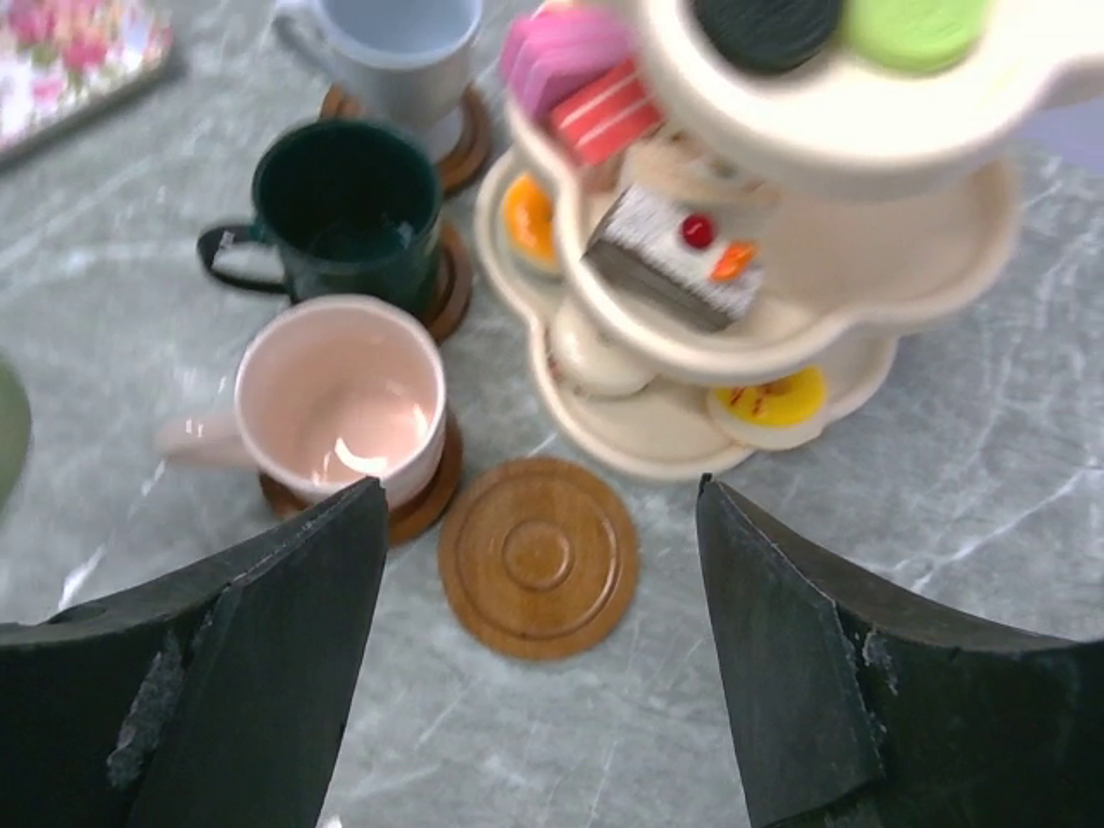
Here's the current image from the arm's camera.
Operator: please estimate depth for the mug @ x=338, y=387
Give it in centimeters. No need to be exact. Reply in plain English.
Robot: The distance from the camera to the mug @ x=338, y=387 is 37 cm.
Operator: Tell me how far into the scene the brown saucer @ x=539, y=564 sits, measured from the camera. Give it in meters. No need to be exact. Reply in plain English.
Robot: In this image, the depth of the brown saucer @ x=539, y=564 is roughly 0.37 m.
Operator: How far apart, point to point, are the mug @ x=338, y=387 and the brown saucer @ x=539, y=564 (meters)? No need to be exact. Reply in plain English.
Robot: The distance of the mug @ x=338, y=387 from the brown saucer @ x=539, y=564 is about 0.15 m.
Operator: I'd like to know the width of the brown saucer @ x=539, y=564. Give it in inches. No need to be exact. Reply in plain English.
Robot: The real width of the brown saucer @ x=539, y=564 is roughly 4 in.
